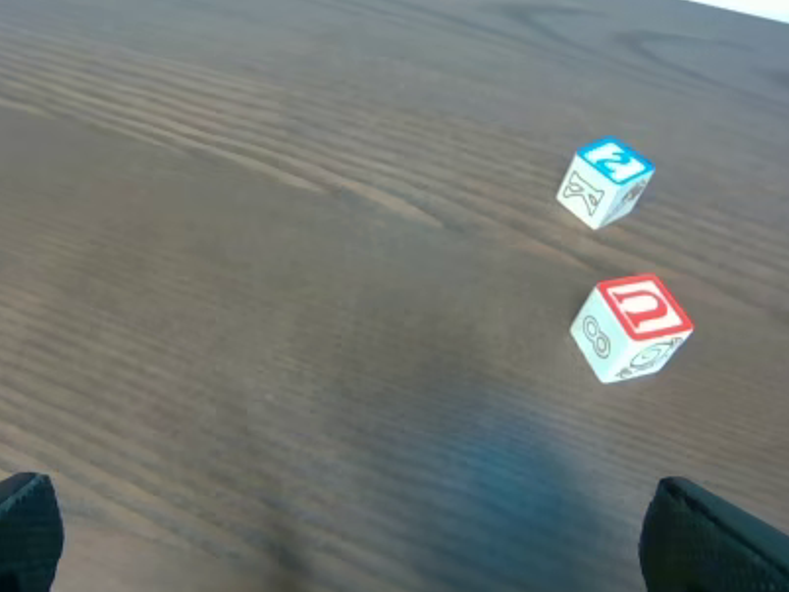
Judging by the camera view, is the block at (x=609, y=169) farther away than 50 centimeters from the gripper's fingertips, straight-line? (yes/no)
no
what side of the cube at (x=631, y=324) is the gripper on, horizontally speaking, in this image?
left
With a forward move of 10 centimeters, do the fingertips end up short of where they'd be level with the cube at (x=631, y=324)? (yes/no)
yes
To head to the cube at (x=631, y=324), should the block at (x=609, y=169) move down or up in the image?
down
